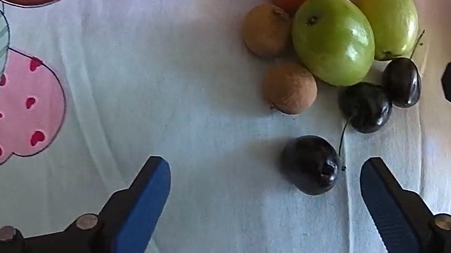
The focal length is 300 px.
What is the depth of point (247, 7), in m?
0.154
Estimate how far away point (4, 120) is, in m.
0.112
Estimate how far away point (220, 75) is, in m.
0.143
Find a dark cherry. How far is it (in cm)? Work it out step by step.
Pixel: (309, 157)
Edge pixels: (292, 182), (331, 144)
Size in pixels = sqrt((331 - 292)^2 + (182 - 144)^2) = 54 px
True size ≈ 2.5 cm
Distance from the camera = focal length * true size / size in pixels = 300 * 2.5 / 54 = 13.9 cm
